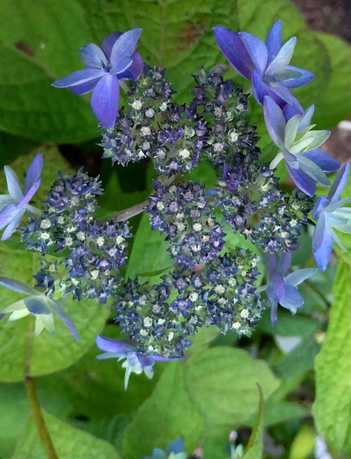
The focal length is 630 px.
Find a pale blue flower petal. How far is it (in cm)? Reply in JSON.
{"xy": [78, 77], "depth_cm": 19.3}
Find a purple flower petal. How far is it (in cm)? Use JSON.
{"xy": [106, 100], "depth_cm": 19.5}
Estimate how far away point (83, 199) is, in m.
0.212
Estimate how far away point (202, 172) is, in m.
0.246
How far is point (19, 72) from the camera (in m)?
0.255
